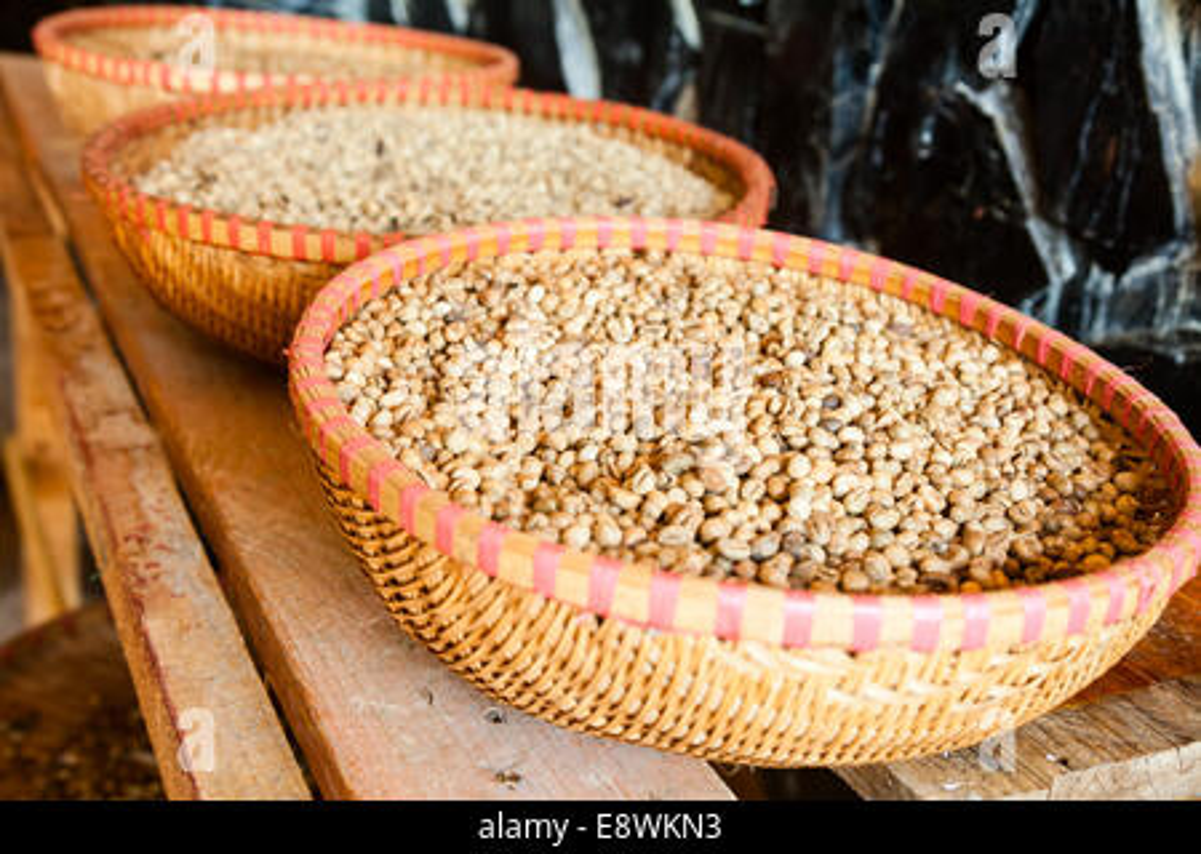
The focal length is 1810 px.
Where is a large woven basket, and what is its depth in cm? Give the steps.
Location: (297, 257)
Endpoints: (121, 236), (756, 156)
Size in pixels = sqrt((756 - 121)**2 + (236 - 156)**2) = 640 px
Real size ~ 35.3 cm
Depth = focal length * real size / size in pixels = 1810 * 35.3 / 640 = 99.8 cm
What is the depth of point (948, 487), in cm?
82.0
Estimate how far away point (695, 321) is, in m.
0.930
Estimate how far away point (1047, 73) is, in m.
1.067
